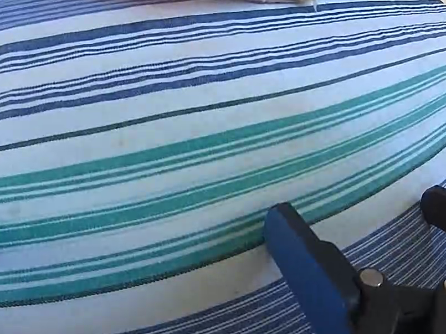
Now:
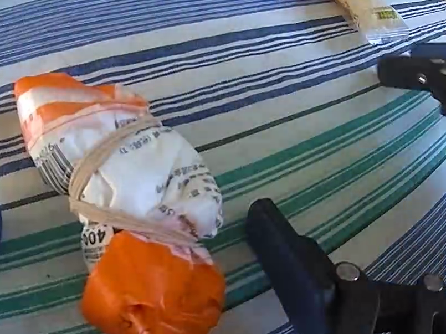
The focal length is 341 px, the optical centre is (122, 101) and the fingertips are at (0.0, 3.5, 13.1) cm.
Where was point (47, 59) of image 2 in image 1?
out of view
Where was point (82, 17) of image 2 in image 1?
[9, 4]
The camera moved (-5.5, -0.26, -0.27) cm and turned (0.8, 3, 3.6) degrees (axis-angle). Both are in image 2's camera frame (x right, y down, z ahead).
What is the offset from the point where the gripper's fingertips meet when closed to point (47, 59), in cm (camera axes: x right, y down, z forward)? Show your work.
Same point in image 1: out of view, so can't triangulate
Depth by eye: about 16.0 cm
Right of the camera = (x - centre x) * depth / focal length = (47 - 122) * 16.0 / 341 = -3.5 cm
Down from the camera = (y - centre y) * depth / focal length = (59 - 101) * 16.0 / 341 = -2.0 cm
Offset = (right, down, depth) - fingertips = (-3.5, -2.0, 16.0) - (0.0, 3.5, 13.1) = (-3.5, -5.5, 2.9) cm
Between the fingers? no
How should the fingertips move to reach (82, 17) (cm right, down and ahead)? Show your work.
Same point in image 1: (9, 4)
Lens distortion: too large to triangulate
Depth by eye: about 18.0 cm
Right of the camera: about -2.1 cm
Down from the camera: about -4.6 cm
Offset = (right, down, depth) - fingertips = (-2.1, -4.6, 18.0) - (0.0, 3.5, 13.1) = (-2.1, -8.1, 4.9) cm
Between the fingers? no
